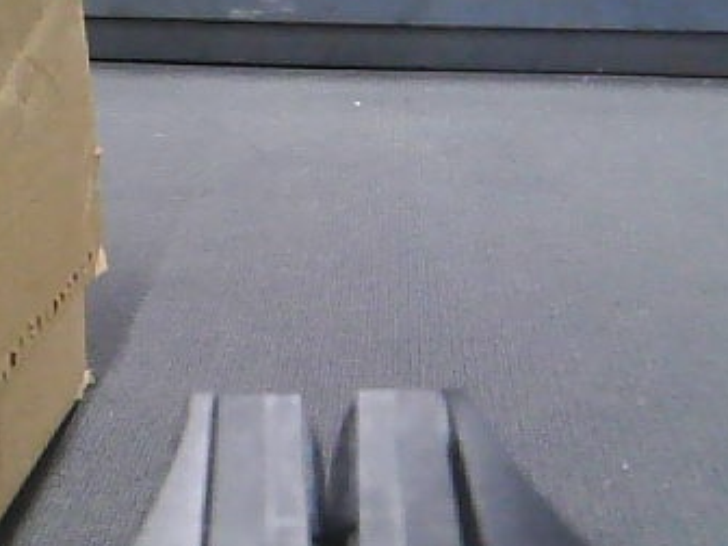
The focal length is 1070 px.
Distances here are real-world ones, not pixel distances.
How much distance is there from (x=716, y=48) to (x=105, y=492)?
30.74 inches

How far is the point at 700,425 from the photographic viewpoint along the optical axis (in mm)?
435

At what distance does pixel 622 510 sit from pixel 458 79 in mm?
632

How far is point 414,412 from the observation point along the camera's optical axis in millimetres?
106

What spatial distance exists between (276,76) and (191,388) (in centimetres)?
52.3

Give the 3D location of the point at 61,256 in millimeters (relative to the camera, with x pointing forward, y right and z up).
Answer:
(389, -110, 6)

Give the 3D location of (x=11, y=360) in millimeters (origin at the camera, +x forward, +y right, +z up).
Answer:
(339, -111, -28)

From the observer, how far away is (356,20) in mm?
991

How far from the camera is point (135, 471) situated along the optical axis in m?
0.398

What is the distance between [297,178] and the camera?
0.699m

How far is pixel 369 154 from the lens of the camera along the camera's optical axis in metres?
0.749

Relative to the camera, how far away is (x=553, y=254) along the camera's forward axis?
59.2 centimetres

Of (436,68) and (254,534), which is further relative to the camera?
(436,68)

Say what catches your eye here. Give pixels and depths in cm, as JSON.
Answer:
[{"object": "dark ledge", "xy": [542, 20], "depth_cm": 97.9}]

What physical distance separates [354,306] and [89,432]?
0.155m

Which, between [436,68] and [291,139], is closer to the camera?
[291,139]

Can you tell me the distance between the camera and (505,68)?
1004 mm

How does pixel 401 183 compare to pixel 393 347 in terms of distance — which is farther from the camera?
pixel 401 183
